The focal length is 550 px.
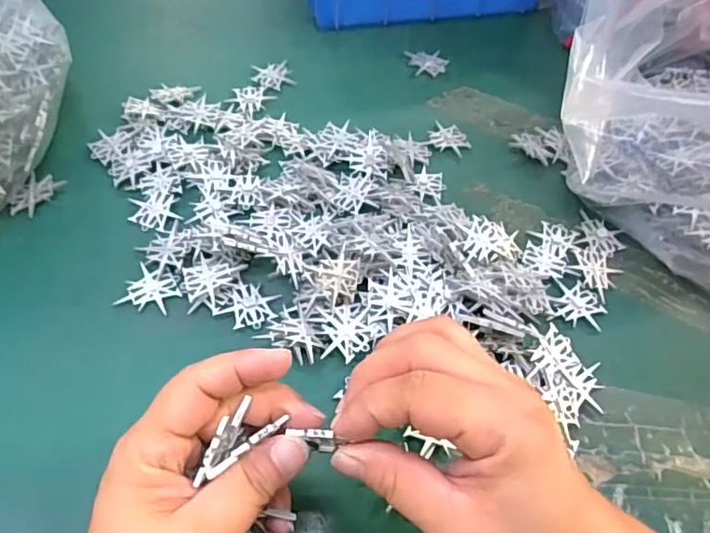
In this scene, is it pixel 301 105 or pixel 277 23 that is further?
pixel 277 23

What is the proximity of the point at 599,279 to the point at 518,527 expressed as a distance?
0.228 meters

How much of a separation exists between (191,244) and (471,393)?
229mm

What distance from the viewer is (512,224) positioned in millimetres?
403

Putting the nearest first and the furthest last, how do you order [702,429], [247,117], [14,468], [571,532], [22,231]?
[571,532] → [14,468] → [702,429] → [22,231] → [247,117]

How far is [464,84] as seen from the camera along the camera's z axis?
486 millimetres

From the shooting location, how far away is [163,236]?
0.372 m

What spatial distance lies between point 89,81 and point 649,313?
0.460 meters

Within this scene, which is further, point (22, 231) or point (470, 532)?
point (22, 231)

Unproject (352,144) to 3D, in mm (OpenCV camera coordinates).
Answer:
(-2, -91, 415)

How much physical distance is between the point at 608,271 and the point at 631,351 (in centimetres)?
5.8

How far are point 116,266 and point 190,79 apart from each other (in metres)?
0.194

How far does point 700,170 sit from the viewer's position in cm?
37.2

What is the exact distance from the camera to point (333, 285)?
0.334m

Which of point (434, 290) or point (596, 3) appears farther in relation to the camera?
point (596, 3)

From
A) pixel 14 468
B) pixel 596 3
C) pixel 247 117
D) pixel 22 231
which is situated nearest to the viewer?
pixel 14 468

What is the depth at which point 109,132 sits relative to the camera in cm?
42.3

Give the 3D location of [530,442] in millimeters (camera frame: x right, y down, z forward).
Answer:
(61, 61, 193)

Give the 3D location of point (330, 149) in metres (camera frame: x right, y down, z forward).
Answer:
(-0.019, -0.088, 0.417)

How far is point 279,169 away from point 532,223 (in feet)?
0.624

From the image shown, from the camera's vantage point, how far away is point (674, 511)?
0.991 ft

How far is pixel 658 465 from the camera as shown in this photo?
313 millimetres

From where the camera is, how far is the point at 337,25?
512mm
